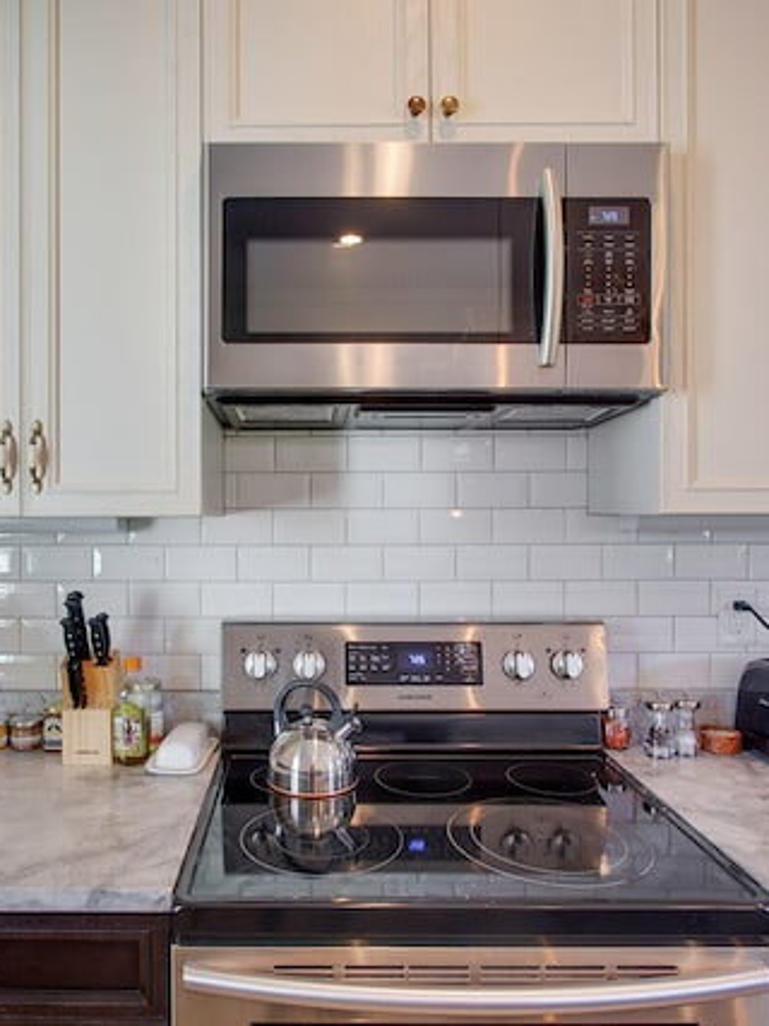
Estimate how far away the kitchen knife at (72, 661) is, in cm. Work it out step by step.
Opposite edges: (72, 617), (78, 708)
True size across the line of sight ≈ 18.4 cm
Apparent size = √((78 - 72)² + (708 - 617)²) = 91 px
Focal length ≈ 790 px
Distance = focal length · true size / apparent size = 790 · 18.4 / 91 = 159.7 cm
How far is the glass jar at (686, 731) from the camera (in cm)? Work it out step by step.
Opposite edges: (686, 697), (684, 757)
True size across the line of sight ≈ 12.4 cm
Apparent size = √((686 - 684)² + (757 - 697)²) = 60 px
Distance = focal length · true size / apparent size = 790 · 12.4 / 60 = 163.3 cm
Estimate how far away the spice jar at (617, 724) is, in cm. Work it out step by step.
Opposite edges: (614, 703), (619, 751)
True size across the line of sight ≈ 10.1 cm
Apparent size = √((619 - 614)² + (751 - 703)²) = 48 px
Distance = focal length · true size / apparent size = 790 · 10.1 / 48 = 166.2 cm
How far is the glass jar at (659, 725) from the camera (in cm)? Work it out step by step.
Opposite edges: (657, 698), (660, 759)
True size across the line of sight ≈ 12.5 cm
Apparent size = √((660 - 657)² + (759 - 698)²) = 61 px
Distance = focal length · true size / apparent size = 790 · 12.5 / 61 = 161.9 cm
